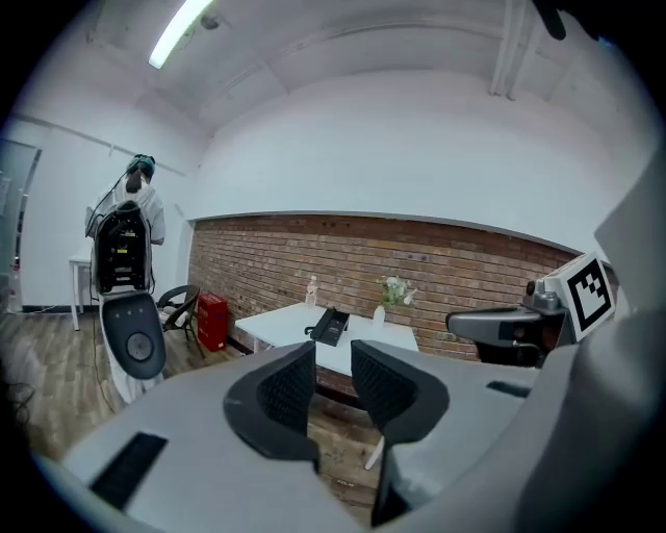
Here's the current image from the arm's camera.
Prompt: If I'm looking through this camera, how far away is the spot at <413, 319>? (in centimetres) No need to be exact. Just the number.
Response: 92

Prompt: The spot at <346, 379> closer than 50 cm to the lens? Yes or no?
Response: no

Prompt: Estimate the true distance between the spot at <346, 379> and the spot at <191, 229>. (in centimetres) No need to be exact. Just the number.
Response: 296

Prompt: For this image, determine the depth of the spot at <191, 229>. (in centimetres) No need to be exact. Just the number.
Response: 201

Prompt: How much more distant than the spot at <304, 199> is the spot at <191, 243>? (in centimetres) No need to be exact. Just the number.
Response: 92

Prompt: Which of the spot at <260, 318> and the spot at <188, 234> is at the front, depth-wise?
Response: spot at <260, 318>

